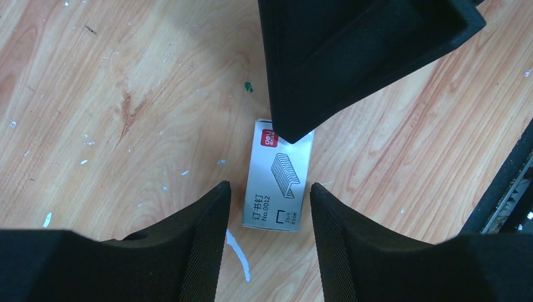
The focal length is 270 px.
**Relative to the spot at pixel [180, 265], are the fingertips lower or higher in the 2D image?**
Higher.

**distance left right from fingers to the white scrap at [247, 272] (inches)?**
Left 0.5 inches.

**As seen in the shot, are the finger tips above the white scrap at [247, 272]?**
Yes.

